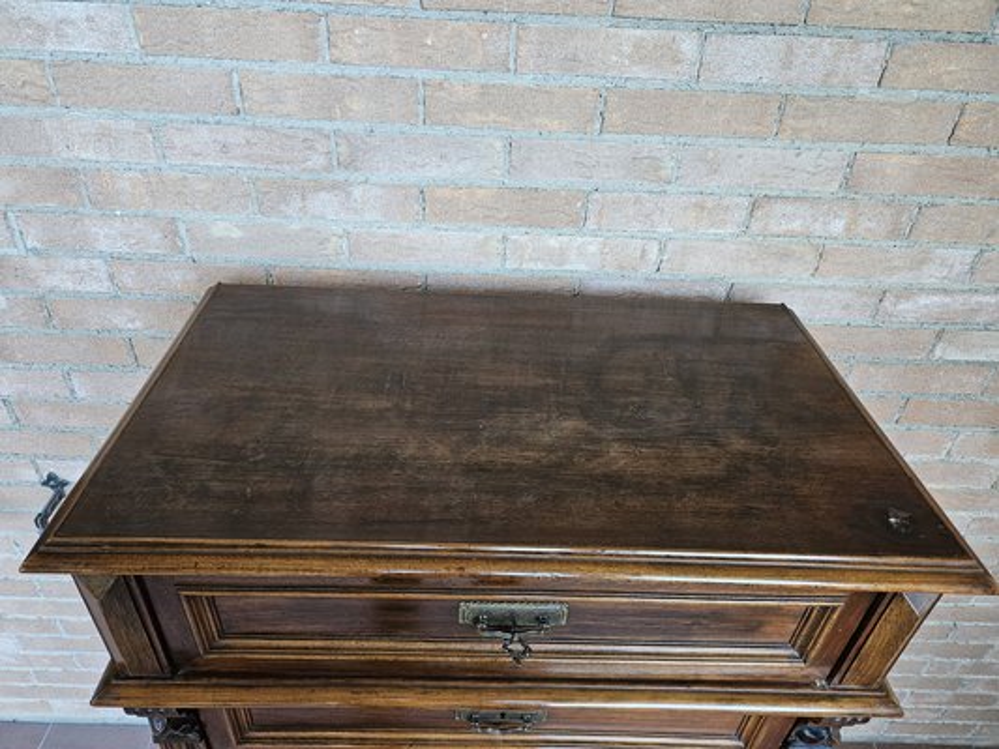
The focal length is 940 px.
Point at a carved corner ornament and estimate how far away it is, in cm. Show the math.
Location: (171, 725)
Edge pixels: (126, 710), (203, 734)
Apparent size = √((203 − 126)² + (734 − 710)²) = 81 px
Actual size ≈ 9.6 cm
Distance = focal length × actual size ÷ apparent size = 940 × 9.6 ÷ 81 = 111.4 cm
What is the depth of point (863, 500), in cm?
100.7
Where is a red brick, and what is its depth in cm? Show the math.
Location: (791, 60)
Edge pixels: (703, 58), (879, 62)
Apparent size = √((879 − 703)² + (62 − 58)²) = 176 px
Actual size ≈ 22.6 cm
Distance = focal length × actual size ÷ apparent size = 940 × 22.6 ÷ 176 = 120.7 cm
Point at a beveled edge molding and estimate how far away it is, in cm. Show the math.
Location: (486, 695)
Edge pixels: (98, 690), (896, 701)
Apparent size = √((896 − 98)² + (701 − 690)²) = 798 px
Actual size ≈ 89.6 cm
Distance = focal length × actual size ÷ apparent size = 940 × 89.6 ÷ 798 = 105.5 cm
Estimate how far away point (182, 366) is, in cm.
115.1
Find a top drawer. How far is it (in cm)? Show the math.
Location: (492, 628)
Edge pixels: (165, 628), (846, 639)
Apparent size = √((846 − 165)² + (639 − 628)²) = 681 px
Actual size ≈ 75.1 cm
Distance = focal length × actual size ÷ apparent size = 940 × 75.1 ÷ 681 = 103.7 cm
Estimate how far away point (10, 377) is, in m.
1.433
